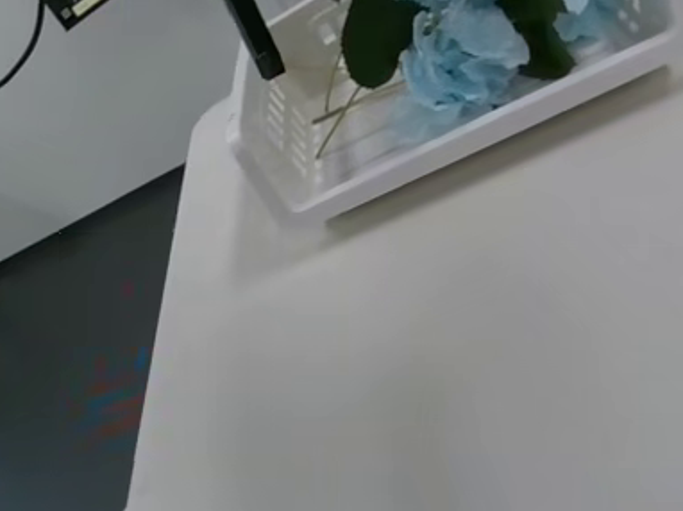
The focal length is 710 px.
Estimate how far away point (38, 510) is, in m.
1.856
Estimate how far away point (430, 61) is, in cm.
57.3
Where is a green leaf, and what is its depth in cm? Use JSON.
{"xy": [374, 36], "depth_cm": 58.3}
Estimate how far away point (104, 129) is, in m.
2.718
